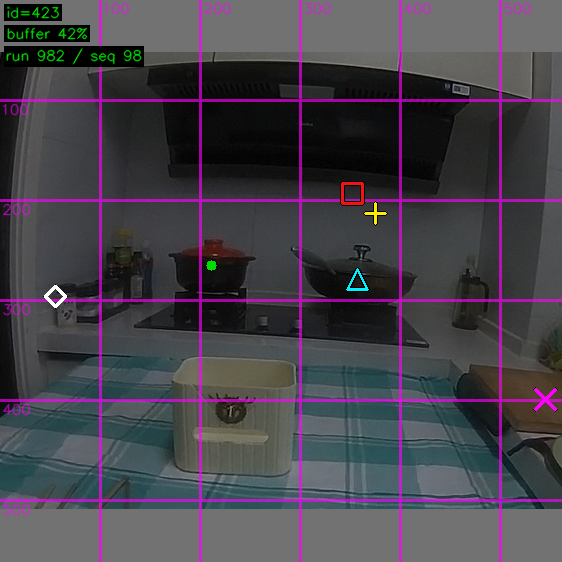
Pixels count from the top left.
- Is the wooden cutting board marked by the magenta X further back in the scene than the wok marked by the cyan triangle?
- No.
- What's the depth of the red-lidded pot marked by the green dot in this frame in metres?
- The red-lidded pot marked by the green dot sits about 1.28 metres away.
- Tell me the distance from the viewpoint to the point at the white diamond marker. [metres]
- The camera is 1.18 metres from the point at the white diamond marker.
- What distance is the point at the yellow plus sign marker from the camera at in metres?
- Looks like 1.56 metres.
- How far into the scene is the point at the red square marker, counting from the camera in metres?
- Its depth is about 1.56 metres.
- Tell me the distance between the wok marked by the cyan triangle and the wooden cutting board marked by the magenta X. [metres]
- My estimate is 0.59 metres.
